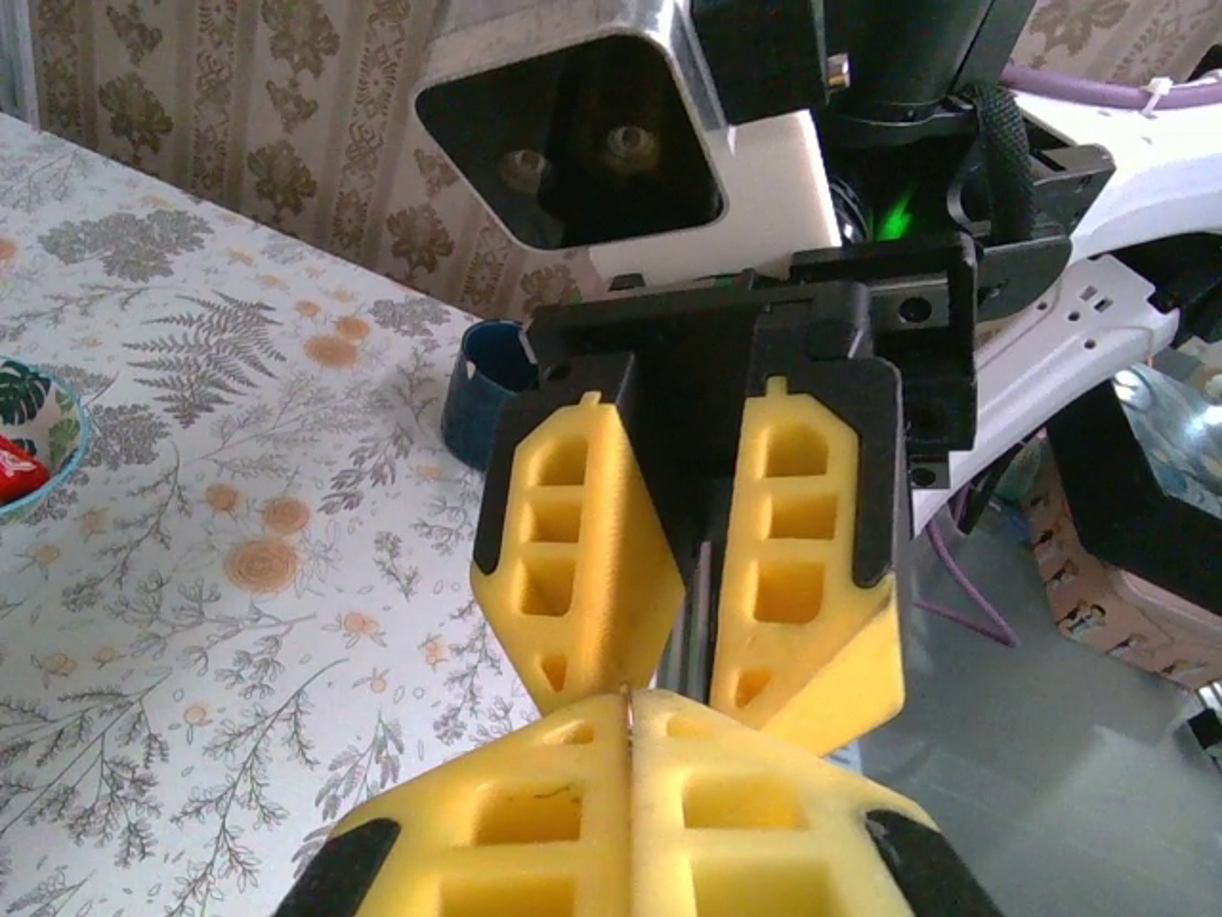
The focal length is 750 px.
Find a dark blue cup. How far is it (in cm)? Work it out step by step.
Location: (468, 430)
Endpoints: (469, 465), (509, 321)
Apparent size = √((509 - 469)² + (465 - 321)²) = 149 px
Physical size ≈ 11.3 cm
Depth = focal length · physical size / apparent size = 750 · 11.3 / 149 = 56.9 cm
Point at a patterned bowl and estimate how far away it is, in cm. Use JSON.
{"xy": [44, 419], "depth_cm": 40.4}
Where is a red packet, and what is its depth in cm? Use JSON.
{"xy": [23, 472], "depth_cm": 38.2}
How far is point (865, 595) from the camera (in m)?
0.107
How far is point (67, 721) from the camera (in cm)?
34.0
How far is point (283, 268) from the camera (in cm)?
64.7
